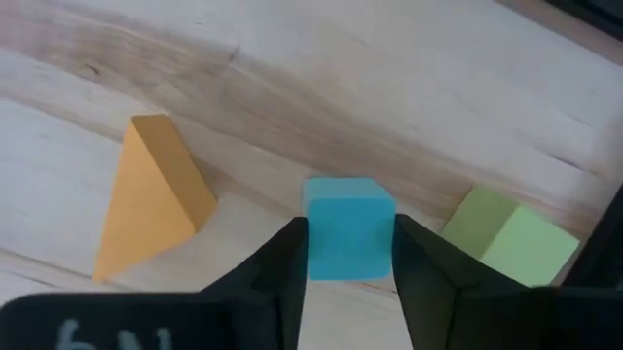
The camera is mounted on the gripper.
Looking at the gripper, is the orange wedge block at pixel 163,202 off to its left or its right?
In the photo, the orange wedge block at pixel 163,202 is found to the left of the gripper.
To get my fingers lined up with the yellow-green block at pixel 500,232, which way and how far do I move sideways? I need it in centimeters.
The horizontal offset in the image from the tool tip to the yellow-green block at pixel 500,232 is 5.3 cm right.
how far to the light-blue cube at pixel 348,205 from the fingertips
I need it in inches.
The straight-line distance between the gripper tips and the light-blue cube at pixel 348,205 is 0.7 in.
